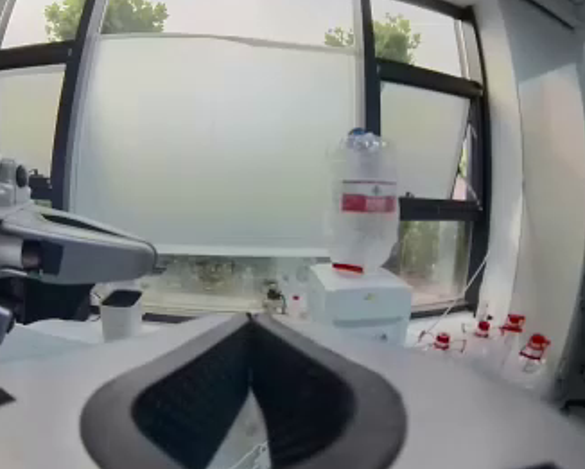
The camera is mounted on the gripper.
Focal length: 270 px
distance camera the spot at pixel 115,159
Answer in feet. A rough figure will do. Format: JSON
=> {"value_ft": 4}
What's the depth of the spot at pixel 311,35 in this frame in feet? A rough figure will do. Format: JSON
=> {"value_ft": 4}
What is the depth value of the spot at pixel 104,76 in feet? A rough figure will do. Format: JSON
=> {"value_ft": 4}
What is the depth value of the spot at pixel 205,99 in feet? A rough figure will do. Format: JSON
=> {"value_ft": 4}
